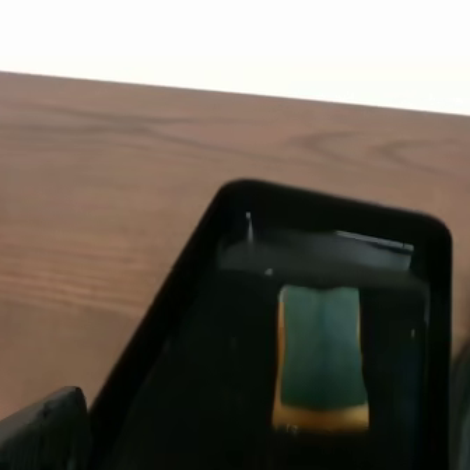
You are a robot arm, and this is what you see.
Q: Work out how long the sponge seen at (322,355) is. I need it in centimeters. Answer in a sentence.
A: The longest visible dimension of the sponge seen at (322,355) is 8.9cm.
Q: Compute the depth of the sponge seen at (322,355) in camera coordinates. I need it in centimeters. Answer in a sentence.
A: The distance between the lens and the sponge seen at (322,355) is 27.5cm.
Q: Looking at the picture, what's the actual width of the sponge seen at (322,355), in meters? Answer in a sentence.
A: The sponge seen at (322,355) is roughly 0.049m across.
